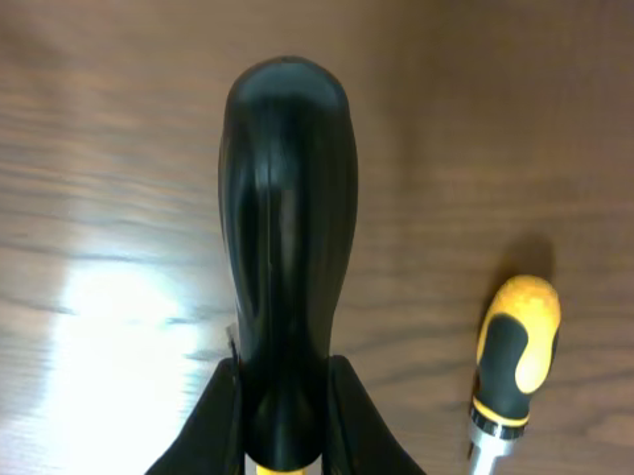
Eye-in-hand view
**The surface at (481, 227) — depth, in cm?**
I'd say 20.8cm.

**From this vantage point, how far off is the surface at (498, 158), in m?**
Depth: 0.202m.

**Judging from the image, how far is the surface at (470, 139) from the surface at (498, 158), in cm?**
The distance is about 1.6cm.

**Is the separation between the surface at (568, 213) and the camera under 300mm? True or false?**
True

